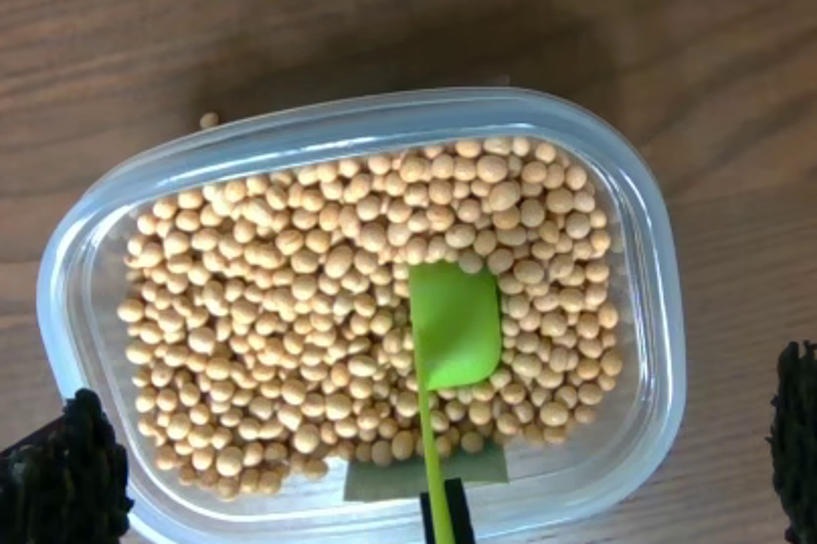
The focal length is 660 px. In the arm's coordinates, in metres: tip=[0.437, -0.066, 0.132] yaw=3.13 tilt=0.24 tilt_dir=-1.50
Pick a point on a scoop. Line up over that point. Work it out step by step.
Scoop: pixel (454, 296)
Where the gripper would land: (429, 277)
Error right in the image ≈ 0.006 m
Error up in the image ≈ -0.005 m
Image right, in the arm's axes = (cos(yaw), sin(yaw)) = (cos(3.13), sin(3.13)) = (-1.000, 0.012)
Image up, in the arm's axes = (-sin(yaw), cos(yaw)) = (-0.012, -1.000)
Move = error right * image right + error up * image up = 0.006 * (-1.000, 0.012) + (-0.005) * (-0.012, -1.000) = (-0.006, 0.005) m
Target = tip + move = (0.437, -0.066) + (-0.006, 0.005) = (0.431, -0.061) m
Distance to move = sqrt((-0.006)^2 + 0.005^2) = 0.008 m
Lined up to begin with (within 0.02 m)? 0.008 < 0.02, so yes
